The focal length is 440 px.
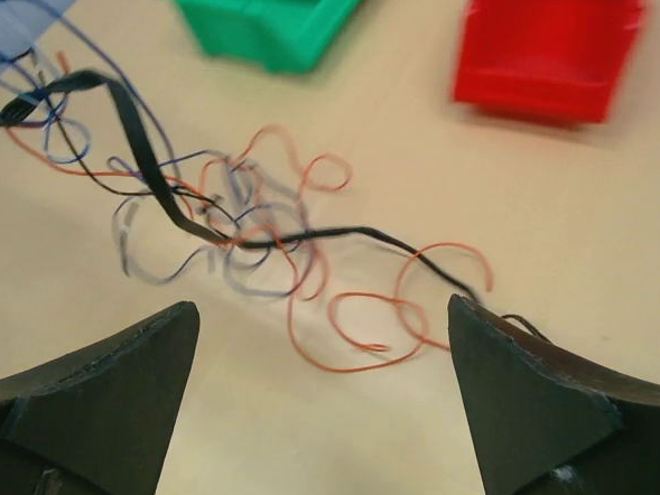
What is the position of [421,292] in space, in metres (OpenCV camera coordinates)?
(0.068, 0.033, 0.325)

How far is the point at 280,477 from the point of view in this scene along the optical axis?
290mm

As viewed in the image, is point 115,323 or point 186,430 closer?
point 186,430

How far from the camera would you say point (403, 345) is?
0.311 m

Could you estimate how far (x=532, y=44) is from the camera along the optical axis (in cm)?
40.4

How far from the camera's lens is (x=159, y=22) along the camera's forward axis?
548 millimetres

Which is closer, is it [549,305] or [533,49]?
[549,305]

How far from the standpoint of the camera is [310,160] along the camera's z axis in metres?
0.402

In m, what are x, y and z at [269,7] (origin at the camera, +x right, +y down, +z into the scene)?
(-0.070, -0.278, 0.512)

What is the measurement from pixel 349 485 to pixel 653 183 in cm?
30.7

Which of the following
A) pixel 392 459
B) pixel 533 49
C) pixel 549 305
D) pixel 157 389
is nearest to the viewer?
pixel 157 389

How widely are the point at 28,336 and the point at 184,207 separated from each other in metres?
0.174

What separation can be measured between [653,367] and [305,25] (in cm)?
39.4

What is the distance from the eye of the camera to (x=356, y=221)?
36.4cm

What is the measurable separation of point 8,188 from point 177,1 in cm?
26.7

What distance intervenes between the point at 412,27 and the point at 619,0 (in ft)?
0.605

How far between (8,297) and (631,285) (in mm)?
515

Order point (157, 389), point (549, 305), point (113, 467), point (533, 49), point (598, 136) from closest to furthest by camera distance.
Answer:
point (113, 467), point (157, 389), point (549, 305), point (598, 136), point (533, 49)

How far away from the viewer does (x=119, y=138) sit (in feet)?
1.544

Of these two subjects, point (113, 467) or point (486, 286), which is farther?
point (486, 286)

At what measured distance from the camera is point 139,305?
374 millimetres

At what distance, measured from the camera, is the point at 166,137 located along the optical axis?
0.456 meters

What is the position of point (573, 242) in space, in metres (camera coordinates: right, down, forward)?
(0.177, -0.004, 0.317)
